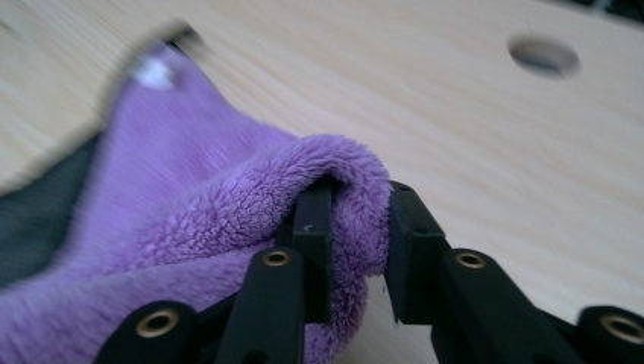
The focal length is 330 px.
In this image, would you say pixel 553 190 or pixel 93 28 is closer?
pixel 553 190

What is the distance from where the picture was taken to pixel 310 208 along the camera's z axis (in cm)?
8.2

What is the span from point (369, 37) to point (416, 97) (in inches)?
2.96

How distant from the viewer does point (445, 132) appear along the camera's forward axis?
201 mm

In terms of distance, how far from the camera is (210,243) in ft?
0.323

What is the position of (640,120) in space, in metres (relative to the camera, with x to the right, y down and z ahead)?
(0.197, -0.038, 0.203)

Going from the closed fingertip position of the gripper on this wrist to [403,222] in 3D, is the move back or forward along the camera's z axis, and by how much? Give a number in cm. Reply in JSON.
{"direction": "back", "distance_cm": 3.6}

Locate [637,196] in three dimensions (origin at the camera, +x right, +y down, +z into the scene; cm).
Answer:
(16.6, 0.8, 17.3)

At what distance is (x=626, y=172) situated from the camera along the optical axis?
0.596ft

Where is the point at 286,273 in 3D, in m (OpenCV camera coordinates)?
(-0.007, 0.018, 0.063)

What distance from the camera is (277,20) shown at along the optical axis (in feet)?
0.903

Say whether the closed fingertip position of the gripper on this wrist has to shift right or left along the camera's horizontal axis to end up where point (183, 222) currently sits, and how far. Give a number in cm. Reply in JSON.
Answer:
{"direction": "left", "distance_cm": 5.2}

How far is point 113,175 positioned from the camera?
184 millimetres

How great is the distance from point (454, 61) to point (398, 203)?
0.197m

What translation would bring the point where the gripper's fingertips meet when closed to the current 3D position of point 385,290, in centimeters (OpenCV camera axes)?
(1.9, 4.0, 3.0)

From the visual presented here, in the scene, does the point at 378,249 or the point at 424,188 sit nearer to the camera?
the point at 378,249

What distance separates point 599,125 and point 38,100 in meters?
0.366

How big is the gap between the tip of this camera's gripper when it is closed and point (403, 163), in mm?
87

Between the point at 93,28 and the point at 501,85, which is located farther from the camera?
the point at 93,28

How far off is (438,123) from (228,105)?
13.4cm

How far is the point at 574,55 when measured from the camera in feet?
0.794

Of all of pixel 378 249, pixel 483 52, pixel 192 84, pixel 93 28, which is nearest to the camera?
pixel 378 249

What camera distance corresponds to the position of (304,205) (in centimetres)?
8.4

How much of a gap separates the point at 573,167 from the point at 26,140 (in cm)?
32.6

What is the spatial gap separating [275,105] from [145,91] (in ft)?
0.290

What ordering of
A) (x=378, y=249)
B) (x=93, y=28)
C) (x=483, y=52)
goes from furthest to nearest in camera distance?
(x=93, y=28), (x=483, y=52), (x=378, y=249)

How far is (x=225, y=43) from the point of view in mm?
258
